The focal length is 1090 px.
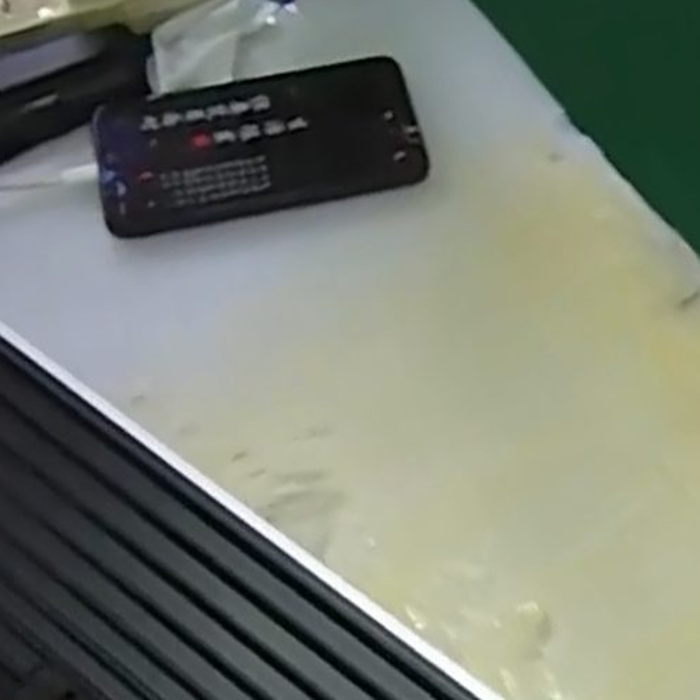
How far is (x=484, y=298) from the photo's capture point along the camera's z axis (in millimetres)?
498

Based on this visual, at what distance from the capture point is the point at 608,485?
457mm

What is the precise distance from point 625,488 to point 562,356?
0.209 feet

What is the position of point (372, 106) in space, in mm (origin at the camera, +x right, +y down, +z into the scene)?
(11, -118, 524)

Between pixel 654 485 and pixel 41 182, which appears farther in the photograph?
pixel 41 182

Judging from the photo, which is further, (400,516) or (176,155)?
(176,155)

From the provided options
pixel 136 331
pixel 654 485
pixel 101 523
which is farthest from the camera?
pixel 136 331

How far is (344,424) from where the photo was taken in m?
0.480

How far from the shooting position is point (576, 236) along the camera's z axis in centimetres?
50.6

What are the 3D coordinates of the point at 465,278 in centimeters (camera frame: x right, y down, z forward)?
(5.3, -3.3, 50.1)

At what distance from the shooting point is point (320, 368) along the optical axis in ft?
1.625

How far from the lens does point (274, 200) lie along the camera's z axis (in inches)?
20.34

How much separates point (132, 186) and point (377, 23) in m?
0.154

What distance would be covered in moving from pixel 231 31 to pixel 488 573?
30.3 centimetres

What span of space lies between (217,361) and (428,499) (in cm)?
11.7

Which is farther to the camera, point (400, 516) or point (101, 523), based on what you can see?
point (400, 516)

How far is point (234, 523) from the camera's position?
0.236 meters

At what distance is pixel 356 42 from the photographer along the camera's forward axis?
1.826 ft

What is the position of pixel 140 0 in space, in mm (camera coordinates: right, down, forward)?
(-112, -187, 571)

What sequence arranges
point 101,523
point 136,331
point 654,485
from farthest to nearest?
point 136,331 → point 654,485 → point 101,523

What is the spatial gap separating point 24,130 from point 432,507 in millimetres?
275

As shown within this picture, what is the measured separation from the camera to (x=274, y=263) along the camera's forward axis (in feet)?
1.692

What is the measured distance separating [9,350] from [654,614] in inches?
11.28
